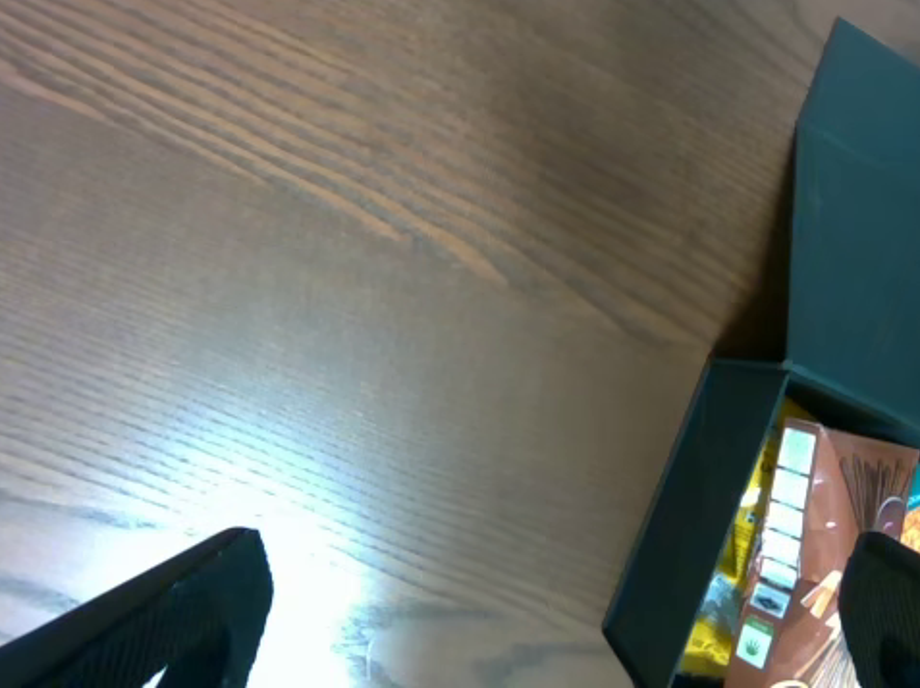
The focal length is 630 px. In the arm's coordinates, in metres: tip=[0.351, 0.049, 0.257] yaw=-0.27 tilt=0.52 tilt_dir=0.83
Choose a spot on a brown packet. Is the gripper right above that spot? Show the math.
Brown packet: at (857, 469)
Going straight down, the gripper lands at: (430, 401)
Offset right in the image ≈ 0.210 m
Offset up in the image ≈ -0.031 m
Image right, in the arm's axes = (cos(yaw), sin(yaw)) = (cos(-0.27), sin(-0.27)) = (0.964, -0.267)
Image up, in the arm's axes = (-sin(yaw), cos(yaw)) = (0.267, 0.964)
Move = offset right × image right + offset up × image up = 0.210 × (0.964, -0.267) + (-0.031) × (0.267, 0.964) = (0.194, -0.086) m
New position = tip + move = (0.351, 0.049) + (0.194, -0.086) = (0.545, -0.037) m
Distance to move = √(0.194² + (-0.086)²) = 0.212 m
Lined up (within 0.02 m)? 0.212 ≥ 0.02, so no
